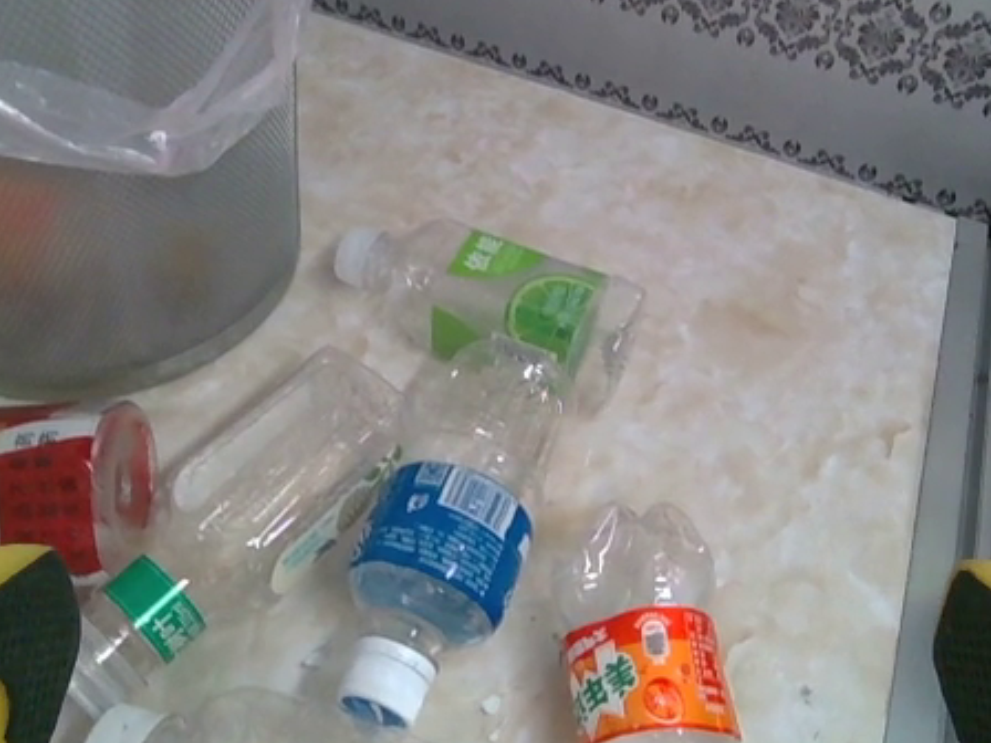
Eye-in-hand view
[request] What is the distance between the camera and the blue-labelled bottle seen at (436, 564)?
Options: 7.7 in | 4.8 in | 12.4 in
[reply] 12.4 in
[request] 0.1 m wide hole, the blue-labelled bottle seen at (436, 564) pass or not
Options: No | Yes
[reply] Yes
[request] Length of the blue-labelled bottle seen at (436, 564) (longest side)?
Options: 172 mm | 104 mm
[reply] 172 mm
